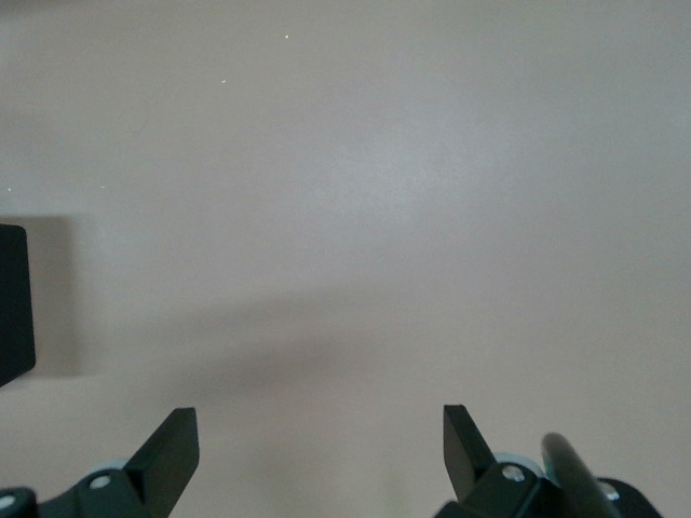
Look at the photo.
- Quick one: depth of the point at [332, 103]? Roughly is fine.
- The depth at the point at [332, 103] is 62 cm.
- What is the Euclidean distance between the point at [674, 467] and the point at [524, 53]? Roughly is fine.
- Straight-line distance, the point at [674, 467] to the point at [524, 53]: 69 cm.
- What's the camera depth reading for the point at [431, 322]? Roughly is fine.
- From the viewpoint of this photo, the point at [431, 322] is 64 cm away.
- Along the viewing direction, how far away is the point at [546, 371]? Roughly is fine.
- The range from the camera to the point at [546, 371] is 65 cm.
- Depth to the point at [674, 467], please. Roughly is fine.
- From the lens, the point at [674, 467] is about 67 cm away.
